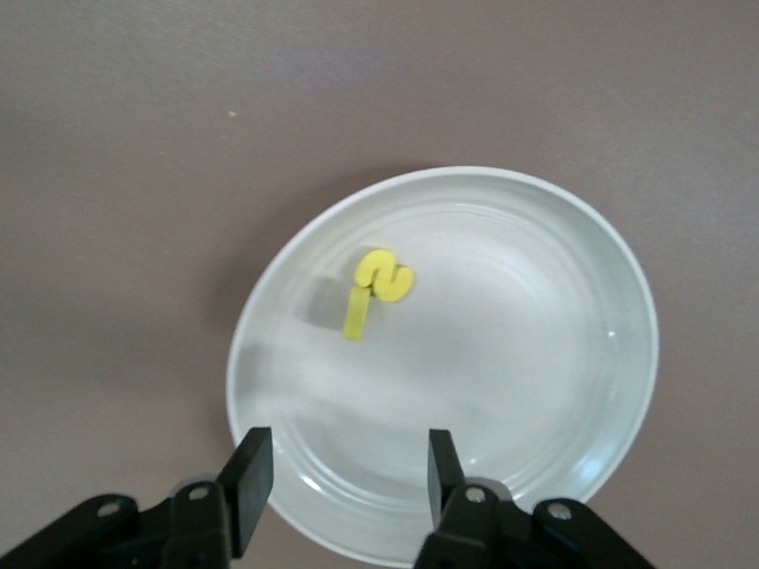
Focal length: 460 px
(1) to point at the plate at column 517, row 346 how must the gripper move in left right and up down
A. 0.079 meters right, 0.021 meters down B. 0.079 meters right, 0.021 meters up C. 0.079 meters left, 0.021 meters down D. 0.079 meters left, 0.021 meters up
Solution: B.
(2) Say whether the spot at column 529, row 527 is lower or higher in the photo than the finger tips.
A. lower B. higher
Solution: A.
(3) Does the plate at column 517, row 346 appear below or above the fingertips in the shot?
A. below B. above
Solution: B.
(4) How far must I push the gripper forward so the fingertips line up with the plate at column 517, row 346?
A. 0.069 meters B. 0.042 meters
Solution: A.
